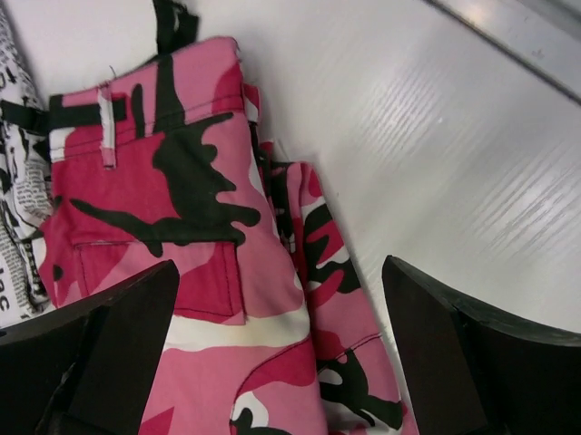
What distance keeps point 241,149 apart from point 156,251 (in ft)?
0.304

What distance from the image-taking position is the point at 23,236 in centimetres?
28.7

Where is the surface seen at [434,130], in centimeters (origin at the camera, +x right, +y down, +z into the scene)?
(7.8, -4.9, 19.6)

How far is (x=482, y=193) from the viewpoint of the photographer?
19.4 centimetres

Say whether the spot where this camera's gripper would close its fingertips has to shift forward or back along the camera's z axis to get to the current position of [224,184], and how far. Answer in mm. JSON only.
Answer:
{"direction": "forward", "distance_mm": 47}

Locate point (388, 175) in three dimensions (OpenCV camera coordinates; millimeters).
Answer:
(56, -26, 208)

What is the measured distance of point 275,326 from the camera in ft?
0.702

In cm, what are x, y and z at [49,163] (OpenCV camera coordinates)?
(-18.6, -4.3, 27.2)

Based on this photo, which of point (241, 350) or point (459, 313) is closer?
point (459, 313)

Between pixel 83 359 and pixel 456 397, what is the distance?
88 mm

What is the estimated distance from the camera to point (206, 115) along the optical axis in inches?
7.84

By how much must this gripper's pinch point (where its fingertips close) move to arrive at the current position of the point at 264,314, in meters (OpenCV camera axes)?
(-0.011, 0.038, 0.066)

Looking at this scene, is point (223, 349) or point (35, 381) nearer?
point (35, 381)

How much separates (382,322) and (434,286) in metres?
0.130

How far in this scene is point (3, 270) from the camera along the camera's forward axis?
30.5 cm

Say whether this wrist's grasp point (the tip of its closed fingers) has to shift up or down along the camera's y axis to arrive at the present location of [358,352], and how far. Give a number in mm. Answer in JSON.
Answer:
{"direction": "down", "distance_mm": 64}

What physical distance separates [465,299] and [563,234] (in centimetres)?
13.0

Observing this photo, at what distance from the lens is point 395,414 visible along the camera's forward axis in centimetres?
21.6

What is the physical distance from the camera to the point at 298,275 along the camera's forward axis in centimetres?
22.8

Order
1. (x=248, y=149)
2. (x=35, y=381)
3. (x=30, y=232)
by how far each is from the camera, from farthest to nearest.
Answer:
(x=30, y=232) > (x=248, y=149) > (x=35, y=381)

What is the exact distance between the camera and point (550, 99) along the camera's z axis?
0.175 metres

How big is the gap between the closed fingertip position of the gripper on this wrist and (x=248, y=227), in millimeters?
58

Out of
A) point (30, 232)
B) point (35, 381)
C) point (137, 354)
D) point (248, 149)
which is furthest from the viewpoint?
point (30, 232)

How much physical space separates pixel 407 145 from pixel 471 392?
15.0 cm

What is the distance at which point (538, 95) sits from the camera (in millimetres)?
177

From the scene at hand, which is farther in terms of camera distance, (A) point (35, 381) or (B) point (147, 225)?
(B) point (147, 225)

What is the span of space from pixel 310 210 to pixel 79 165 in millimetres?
157
